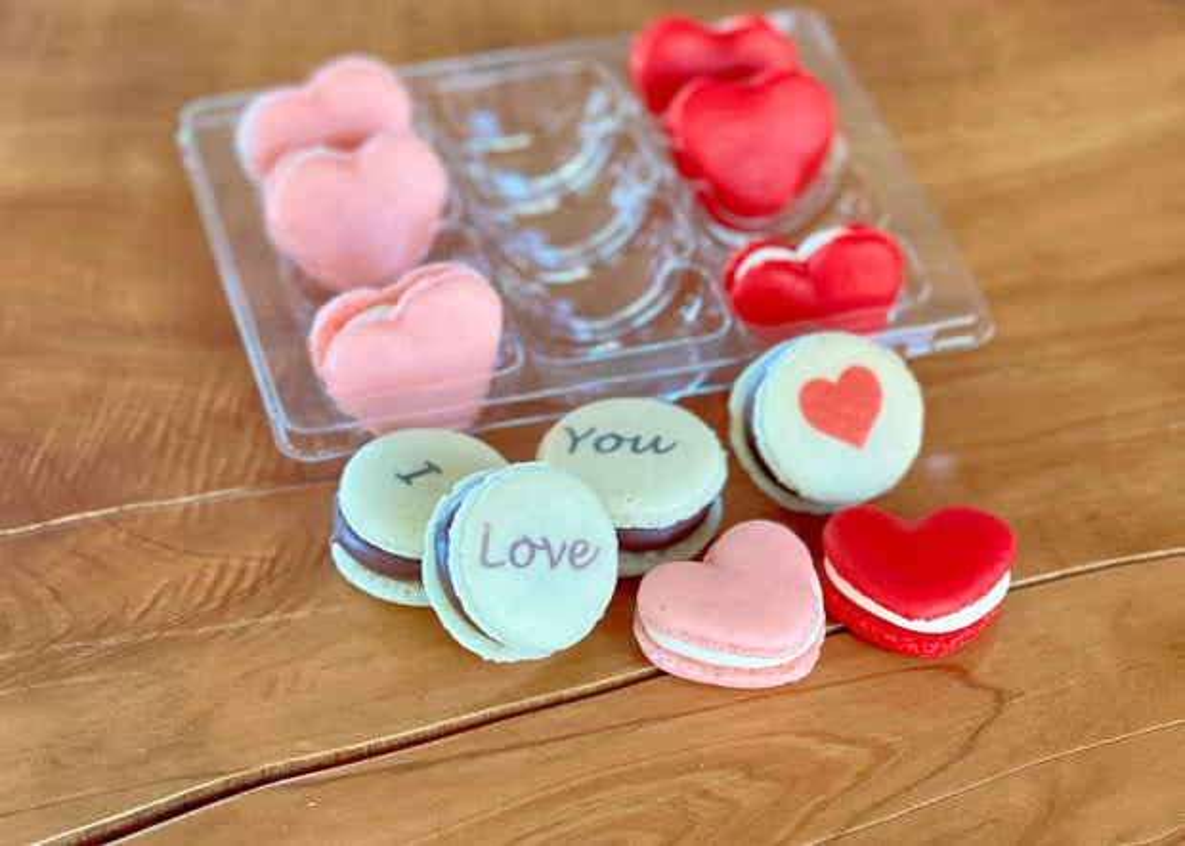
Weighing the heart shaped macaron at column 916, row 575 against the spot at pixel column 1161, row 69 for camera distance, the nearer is the heart shaped macaron at column 916, row 575.
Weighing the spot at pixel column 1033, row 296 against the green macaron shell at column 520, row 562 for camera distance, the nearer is the green macaron shell at column 520, row 562.
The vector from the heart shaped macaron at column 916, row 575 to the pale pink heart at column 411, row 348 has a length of 13.5 centimeters.
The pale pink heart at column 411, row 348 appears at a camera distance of 50.8 centimeters.
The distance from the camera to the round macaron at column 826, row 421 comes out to 50.2 centimeters.
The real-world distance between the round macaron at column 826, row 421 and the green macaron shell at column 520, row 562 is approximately 8.9 centimeters.
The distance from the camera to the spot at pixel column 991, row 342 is 55.8 centimeters.
